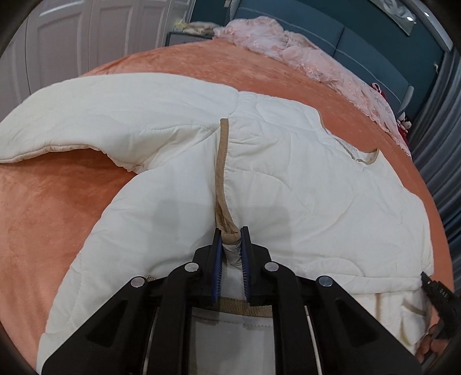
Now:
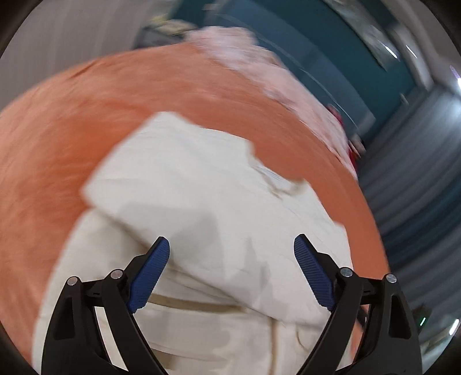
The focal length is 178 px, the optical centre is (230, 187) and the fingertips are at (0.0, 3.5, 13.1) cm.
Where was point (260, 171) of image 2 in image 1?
[339, 141]
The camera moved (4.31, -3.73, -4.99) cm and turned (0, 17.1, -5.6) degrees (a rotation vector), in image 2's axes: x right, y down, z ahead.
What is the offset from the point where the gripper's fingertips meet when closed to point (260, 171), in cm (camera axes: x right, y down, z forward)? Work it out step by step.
Match in image 1: (339, 141)
Lens distortion: too large to triangulate
Depth by eye ≈ 36.1 cm
Right of the camera ≈ 6.2 cm
Down from the camera ≈ -3.4 cm
Offset = (right, down, depth) − fingertips = (6.2, -3.4, 36.1) − (0.0, 3.5, 13.1) = (6.2, -6.9, 23.0) cm
Between the fingers? no
